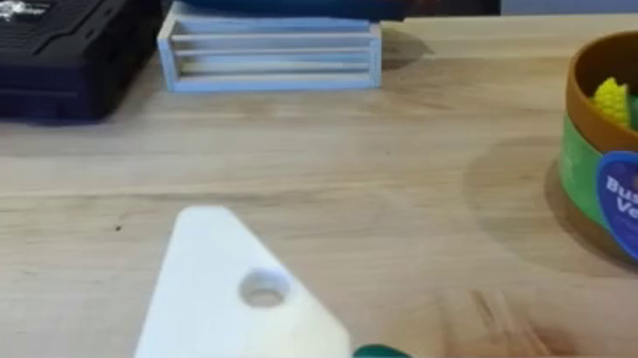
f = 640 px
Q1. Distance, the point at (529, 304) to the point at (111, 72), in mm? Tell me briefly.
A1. 369 millimeters

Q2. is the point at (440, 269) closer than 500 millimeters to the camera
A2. yes

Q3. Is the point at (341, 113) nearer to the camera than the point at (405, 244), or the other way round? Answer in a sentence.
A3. The point at (405, 244) is closer.

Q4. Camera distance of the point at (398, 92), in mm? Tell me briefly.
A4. Maybe 540 millimeters.

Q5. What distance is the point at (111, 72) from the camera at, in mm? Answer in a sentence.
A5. That's 528 millimeters.

